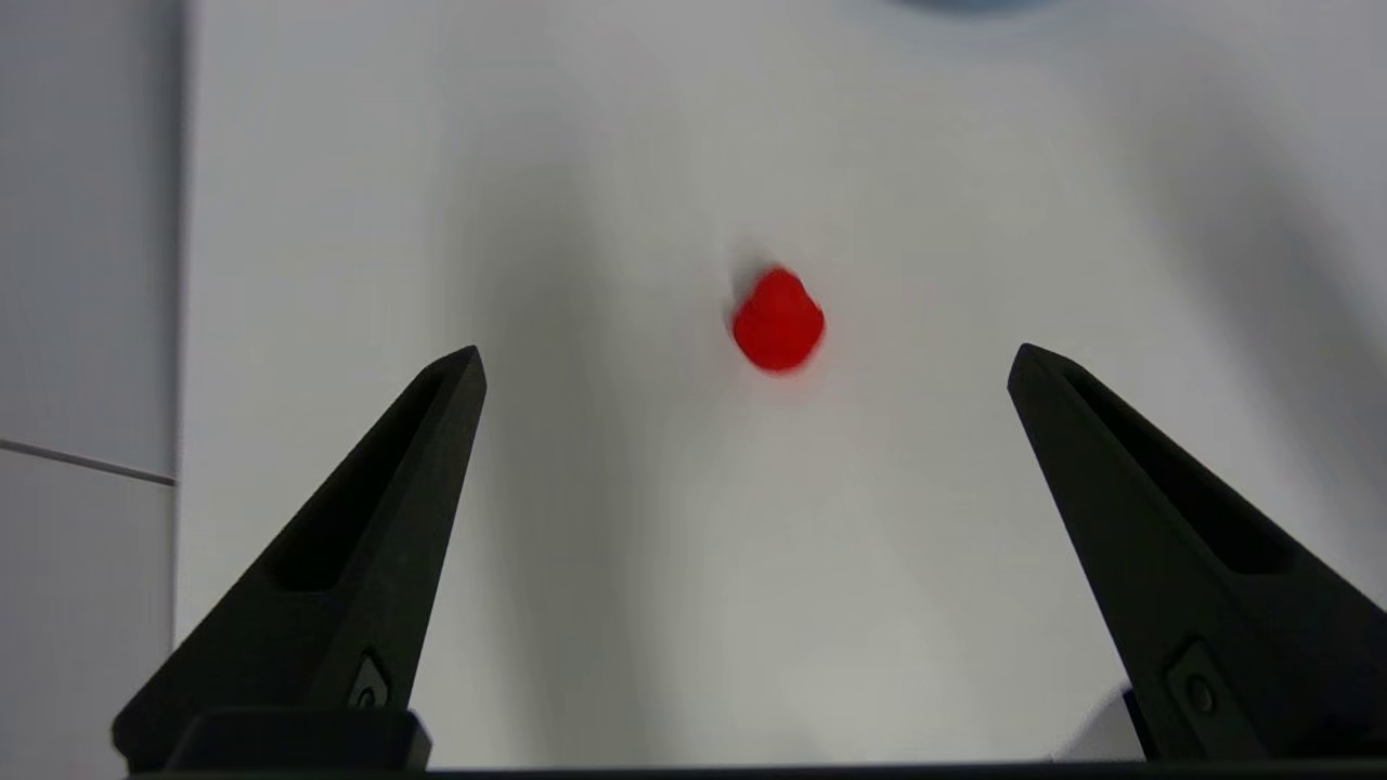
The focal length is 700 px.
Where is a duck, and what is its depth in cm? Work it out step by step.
Position in the image: (778, 321)
Endpoints: (752, 363), (804, 288)
Apparent size = sqrt((804 - 752)**2 + (363 - 288)**2) = 91 px
Real size ~ 4.6 cm
Distance from the camera = focal length * real size / apparent size = 700 * 4.6 / 91 = 35.4 cm
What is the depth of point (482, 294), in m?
0.395
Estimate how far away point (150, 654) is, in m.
0.330
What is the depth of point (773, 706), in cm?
31.3
